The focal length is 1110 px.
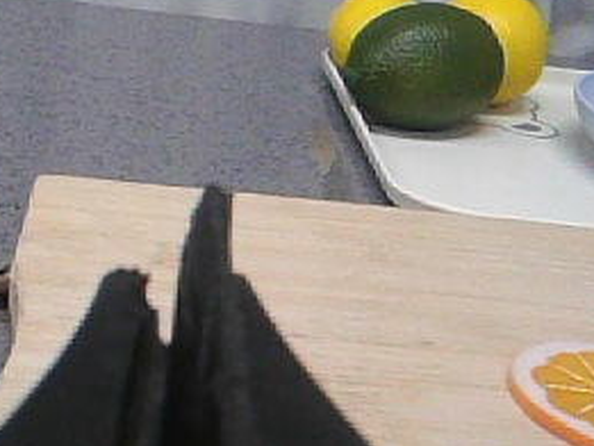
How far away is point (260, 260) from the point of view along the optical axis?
1.227ft

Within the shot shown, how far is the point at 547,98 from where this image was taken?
2.223 ft

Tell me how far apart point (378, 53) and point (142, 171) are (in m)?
0.147

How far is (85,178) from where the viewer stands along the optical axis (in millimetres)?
417

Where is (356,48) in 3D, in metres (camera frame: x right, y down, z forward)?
(0.030, -0.089, 0.569)

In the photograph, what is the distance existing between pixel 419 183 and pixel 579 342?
0.545 feet

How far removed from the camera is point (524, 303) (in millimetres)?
379

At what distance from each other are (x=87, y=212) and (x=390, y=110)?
0.217 meters

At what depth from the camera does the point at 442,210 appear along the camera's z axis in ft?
1.484

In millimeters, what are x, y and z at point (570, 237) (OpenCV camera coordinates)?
(102, 5, 439)

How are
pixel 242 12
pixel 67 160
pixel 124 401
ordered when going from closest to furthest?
1. pixel 124 401
2. pixel 67 160
3. pixel 242 12

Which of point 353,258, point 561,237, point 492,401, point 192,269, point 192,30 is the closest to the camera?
point 192,269

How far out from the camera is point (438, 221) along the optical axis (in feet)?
1.414

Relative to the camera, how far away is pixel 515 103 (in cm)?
65.9

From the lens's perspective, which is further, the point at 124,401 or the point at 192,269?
the point at 192,269

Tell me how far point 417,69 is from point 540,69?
11.0 centimetres

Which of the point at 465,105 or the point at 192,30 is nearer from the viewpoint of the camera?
the point at 465,105

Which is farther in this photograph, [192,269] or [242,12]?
[242,12]

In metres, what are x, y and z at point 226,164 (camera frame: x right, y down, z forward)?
(-0.031, -0.026, 0.496)

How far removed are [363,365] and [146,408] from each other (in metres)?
0.226

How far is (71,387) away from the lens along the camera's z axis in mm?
94

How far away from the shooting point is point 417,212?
43.7 cm
